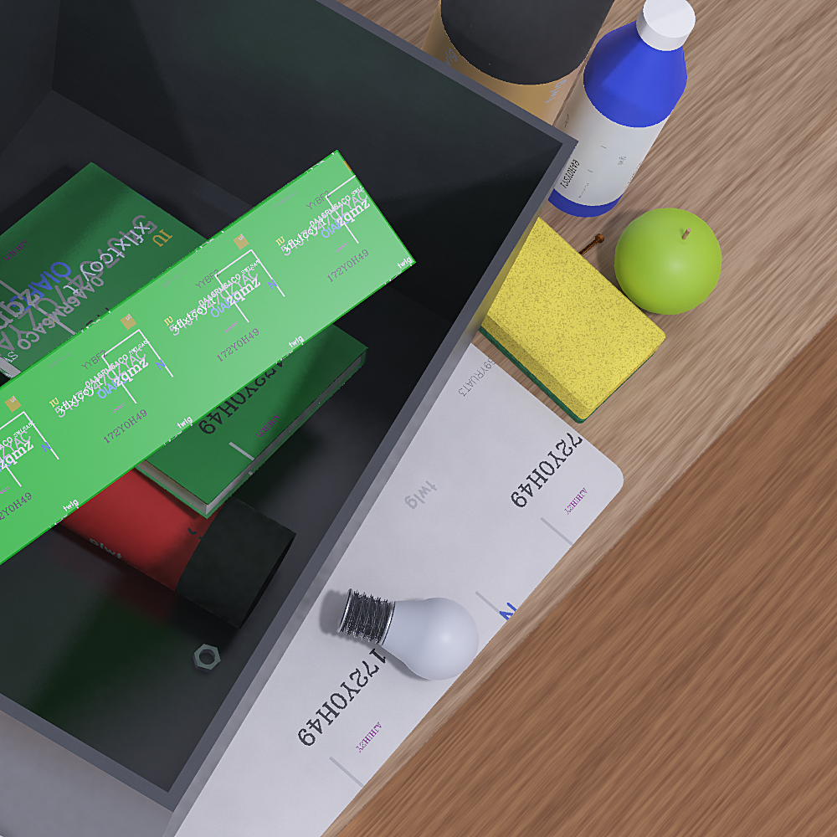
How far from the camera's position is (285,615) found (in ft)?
3.073

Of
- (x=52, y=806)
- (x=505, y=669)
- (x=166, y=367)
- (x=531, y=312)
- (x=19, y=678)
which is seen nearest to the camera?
(x=166, y=367)

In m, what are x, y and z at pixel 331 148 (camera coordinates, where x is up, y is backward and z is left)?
(0.150, -1.174, 0.048)

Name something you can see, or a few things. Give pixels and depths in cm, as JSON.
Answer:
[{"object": "nut", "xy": [212, 652], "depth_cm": 114.5}, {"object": "bottle", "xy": [622, 105], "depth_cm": 120.5}]

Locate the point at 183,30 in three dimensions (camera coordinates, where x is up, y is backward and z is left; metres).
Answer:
(0.211, -1.151, 0.128)

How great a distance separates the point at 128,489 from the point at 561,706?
2.829ft

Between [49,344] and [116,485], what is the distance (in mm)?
87

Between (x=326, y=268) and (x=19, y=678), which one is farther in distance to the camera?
(x=19, y=678)

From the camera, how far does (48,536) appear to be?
3.795 ft

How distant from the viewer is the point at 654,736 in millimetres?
1906

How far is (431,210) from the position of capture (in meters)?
1.175

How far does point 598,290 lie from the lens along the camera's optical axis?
4.164 feet

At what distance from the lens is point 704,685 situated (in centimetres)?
193.5

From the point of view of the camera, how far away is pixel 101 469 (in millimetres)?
915

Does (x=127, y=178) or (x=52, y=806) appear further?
(x=127, y=178)

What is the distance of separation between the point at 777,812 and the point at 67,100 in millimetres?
991

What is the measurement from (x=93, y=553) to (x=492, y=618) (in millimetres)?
226

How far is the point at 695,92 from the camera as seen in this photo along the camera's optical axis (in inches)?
54.09
